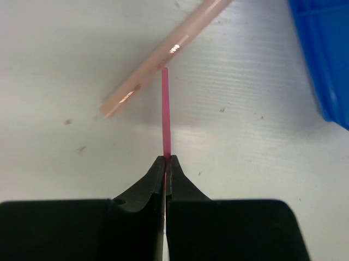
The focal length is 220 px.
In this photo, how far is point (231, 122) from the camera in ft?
0.574

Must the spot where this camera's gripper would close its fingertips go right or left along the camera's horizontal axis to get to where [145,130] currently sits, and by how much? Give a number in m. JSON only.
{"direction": "left", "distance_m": 0.020}

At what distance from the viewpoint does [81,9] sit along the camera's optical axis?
0.145 metres

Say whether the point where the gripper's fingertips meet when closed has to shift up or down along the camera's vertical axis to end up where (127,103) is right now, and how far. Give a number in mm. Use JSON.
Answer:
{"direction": "up", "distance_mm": 42}

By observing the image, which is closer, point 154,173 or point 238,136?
point 154,173

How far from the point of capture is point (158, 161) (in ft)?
0.426

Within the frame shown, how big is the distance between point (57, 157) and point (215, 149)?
143 millimetres

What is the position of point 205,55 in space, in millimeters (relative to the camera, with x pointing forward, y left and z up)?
(154, -21, 55)

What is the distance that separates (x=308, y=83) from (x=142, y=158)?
0.479ft

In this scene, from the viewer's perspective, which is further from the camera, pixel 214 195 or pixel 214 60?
pixel 214 195

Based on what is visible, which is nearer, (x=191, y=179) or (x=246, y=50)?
(x=246, y=50)

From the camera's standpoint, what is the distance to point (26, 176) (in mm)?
207

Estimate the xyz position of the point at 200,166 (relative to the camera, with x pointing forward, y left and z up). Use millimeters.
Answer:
(193, -23, -30)

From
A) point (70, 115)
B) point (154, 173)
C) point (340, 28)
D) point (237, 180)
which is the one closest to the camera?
point (154, 173)

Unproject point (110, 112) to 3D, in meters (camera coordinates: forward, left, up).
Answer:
(0.175, 0.053, 0.016)

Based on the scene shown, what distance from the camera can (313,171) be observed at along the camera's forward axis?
19.2 centimetres

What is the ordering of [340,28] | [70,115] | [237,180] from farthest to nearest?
[237,180] → [70,115] → [340,28]

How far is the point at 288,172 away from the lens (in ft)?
0.633

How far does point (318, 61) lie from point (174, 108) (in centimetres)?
10.3

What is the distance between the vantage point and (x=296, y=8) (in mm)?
132

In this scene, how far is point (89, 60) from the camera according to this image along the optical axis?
0.521 feet

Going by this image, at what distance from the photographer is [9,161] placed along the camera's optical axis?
0.656 feet

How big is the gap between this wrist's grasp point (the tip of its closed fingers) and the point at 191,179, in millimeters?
60

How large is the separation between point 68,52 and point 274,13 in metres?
0.147

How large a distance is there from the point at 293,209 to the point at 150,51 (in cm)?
19.8

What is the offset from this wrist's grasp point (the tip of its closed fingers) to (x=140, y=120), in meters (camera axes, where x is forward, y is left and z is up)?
(0.028, 0.024, 0.029)

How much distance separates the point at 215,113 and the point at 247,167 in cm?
6.0
